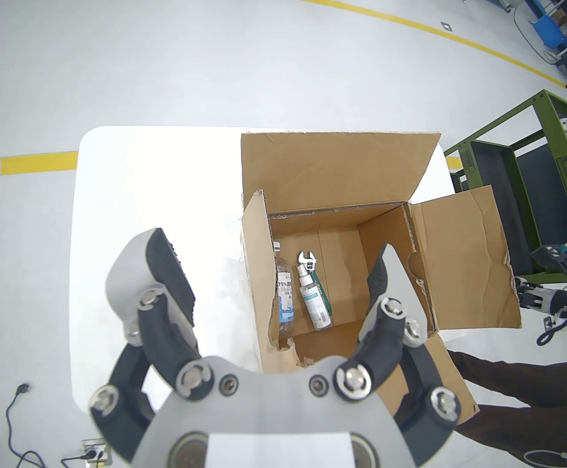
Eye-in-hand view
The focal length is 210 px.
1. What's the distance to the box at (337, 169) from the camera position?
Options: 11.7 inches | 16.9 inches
11.7 inches
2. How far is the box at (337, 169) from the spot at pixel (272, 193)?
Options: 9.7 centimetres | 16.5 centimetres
9.7 centimetres
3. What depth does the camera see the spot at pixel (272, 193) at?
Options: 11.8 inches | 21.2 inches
11.8 inches
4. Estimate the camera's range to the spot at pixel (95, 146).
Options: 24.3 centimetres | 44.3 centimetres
44.3 centimetres
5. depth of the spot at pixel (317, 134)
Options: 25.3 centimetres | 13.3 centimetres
25.3 centimetres
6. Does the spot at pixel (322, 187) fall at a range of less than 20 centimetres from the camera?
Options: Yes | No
No
